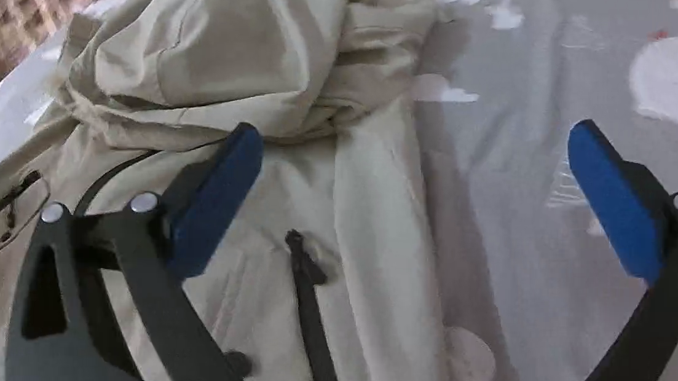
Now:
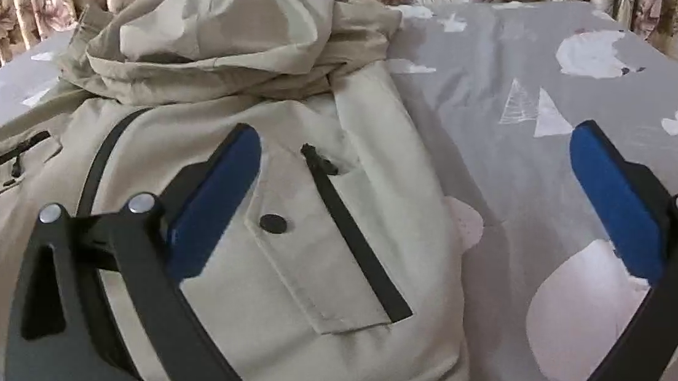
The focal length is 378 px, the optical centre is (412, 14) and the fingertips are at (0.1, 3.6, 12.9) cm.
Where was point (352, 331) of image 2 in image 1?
out of view
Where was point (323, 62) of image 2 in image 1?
[324, 104]
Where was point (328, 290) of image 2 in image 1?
out of view
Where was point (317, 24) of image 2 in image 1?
[311, 59]
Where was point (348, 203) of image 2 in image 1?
[331, 337]
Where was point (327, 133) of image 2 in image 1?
[319, 214]
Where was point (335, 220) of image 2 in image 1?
[311, 366]
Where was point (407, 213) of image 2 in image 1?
[395, 378]
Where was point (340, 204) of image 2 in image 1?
[321, 337]
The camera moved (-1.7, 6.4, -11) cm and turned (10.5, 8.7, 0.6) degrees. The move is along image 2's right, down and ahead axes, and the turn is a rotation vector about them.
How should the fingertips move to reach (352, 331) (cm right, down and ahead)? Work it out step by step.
In image 1: out of view, so can't triangulate
Depth by eye ≈ 12.4 cm
Right of the camera ≈ -2.7 cm
Down from the camera ≈ 14.3 cm
From the fingertips = (right, down, depth) − fingertips = (-2.7, 14.3, 12.4) − (0.1, 3.6, 12.9) = (-2.8, 10.7, -0.5) cm
Between the fingers? no
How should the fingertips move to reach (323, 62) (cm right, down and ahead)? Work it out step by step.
In image 1: (324, 104)
Lens distortion: small
Without the rotation = (324, 104) rotated by (-10.5, -8.7, -0.6) degrees = (254, 190)
Shift in y = 190 − 62 = 128 px
Pixels from centre = 190 − 14 = 176 px
Depth = (focal length × move down − pixels from centre × move ahead) / shift = (378 × 6.4 − 176 × (-11)) / 128 = (2419.2 − (-1936)) / 128 = 4355.2 / 128 = 34.0 cm
Right of the camera ≈ -8.2 cm
Down from the camera ≈ 4.5 cm
From the fingertips = (right, down, depth) − fingertips = (-8.2, 4.5, 34.0) − (0.1, 3.6, 12.9) = (-8.3, 0.9, 21.1) cm
Between the fingers? no
